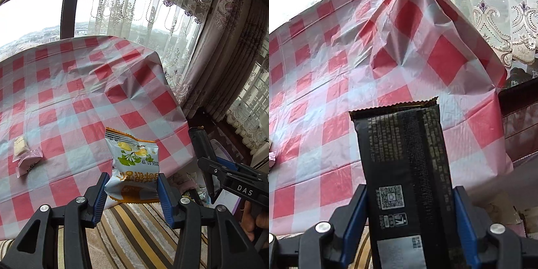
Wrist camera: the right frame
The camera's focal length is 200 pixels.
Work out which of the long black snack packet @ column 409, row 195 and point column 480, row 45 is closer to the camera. The long black snack packet @ column 409, row 195 sits closer.
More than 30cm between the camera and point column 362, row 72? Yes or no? Yes.
